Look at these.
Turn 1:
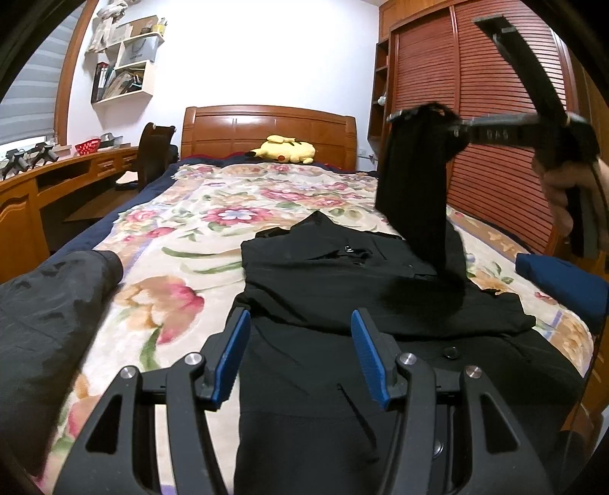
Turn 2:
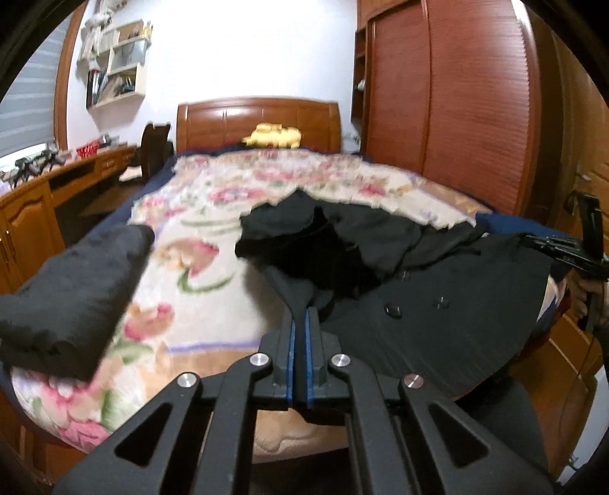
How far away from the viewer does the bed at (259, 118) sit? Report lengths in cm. 176.3
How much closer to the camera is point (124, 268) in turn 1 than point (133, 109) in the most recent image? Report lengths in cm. 104.7
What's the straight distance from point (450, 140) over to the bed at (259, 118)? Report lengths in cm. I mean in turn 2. 152.0
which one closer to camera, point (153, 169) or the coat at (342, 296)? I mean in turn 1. coat at (342, 296)
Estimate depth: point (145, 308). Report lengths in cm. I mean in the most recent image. 29.2
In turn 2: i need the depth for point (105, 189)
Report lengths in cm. 119.2
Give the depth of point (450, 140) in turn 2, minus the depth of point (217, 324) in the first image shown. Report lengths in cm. 68.2
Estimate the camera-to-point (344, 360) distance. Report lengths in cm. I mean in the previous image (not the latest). 23.0
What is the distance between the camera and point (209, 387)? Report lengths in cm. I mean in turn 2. 6.4
